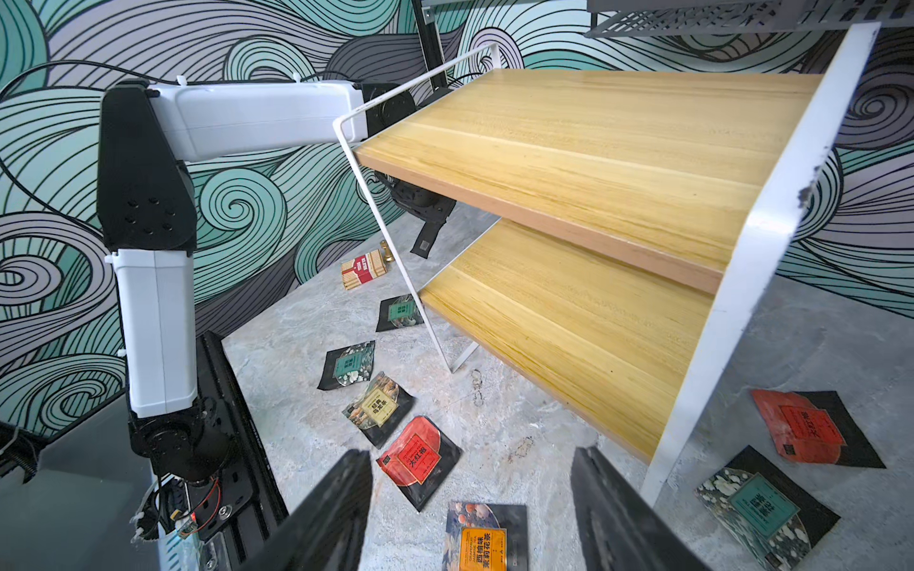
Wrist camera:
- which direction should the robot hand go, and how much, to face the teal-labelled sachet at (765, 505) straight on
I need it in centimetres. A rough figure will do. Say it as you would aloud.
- Right thirty centimetres, then down twenty-four centimetres.
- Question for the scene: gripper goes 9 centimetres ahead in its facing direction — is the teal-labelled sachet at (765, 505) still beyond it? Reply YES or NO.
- YES.
